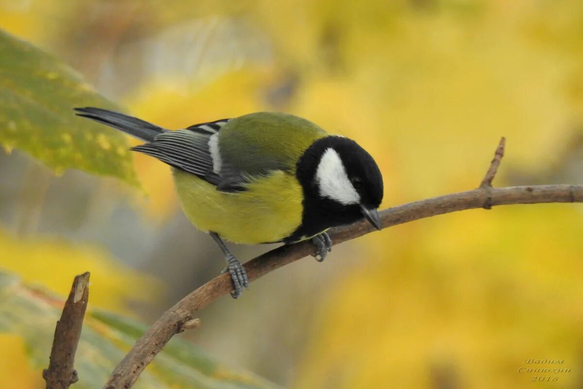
From the camera's viewpoint, the farther of the spot at (193,204) and the spot at (72,160) is the spot at (193,204).
The bird at pixel (261,179) and the spot at (193,204) are 3.7 cm apart.
A string stretched from the spot at (503,298) to the spot at (72,160) would measure 19.4 cm.
In camera coordinates, the bird has a depth of 38.0 cm.
The estimated depth of the spot at (413,76) from the camera is 39.9 cm.
By my estimate, the spot at (503,298) is 40.2 cm from the camera.
